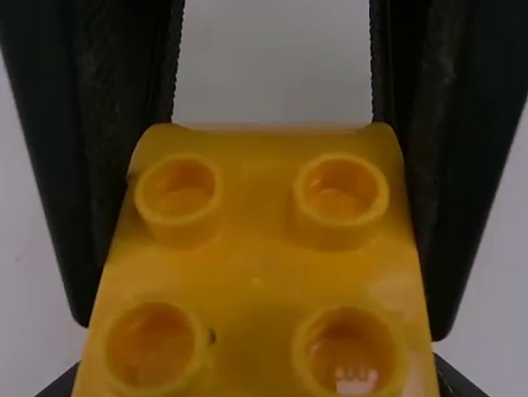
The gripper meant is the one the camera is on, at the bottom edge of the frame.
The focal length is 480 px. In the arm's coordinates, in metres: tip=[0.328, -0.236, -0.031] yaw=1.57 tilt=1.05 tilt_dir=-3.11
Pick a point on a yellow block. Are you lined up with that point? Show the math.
Yellow block: at (260, 279)
Going straight down, the gripper lands at: (254, 382)
Error right in the image ≈ 0.004 m
Error up in the image ≈ -0.003 m
Image right, in the arm's axes = (cos(yaw), sin(yaw)) = (cos(1.57), sin(1.57)) = (0.001, 1.000)
Image up, in the arm's axes = (-sin(yaw), cos(yaw)) = (-1.000, 0.001)
Move = error right × image right + error up × image up = 0.004 × (0.001, 1.000) + (-0.003) × (-1.000, 0.001) = (0.003, 0.004) m
Target = tip + move = (0.328, -0.236) + (0.003, 0.004) = (0.331, -0.232) m
Distance to move = √(0.003² + 0.004²) = 0.005 m
Lined up (within 0.02 m)? 0.005 < 0.02, so yes
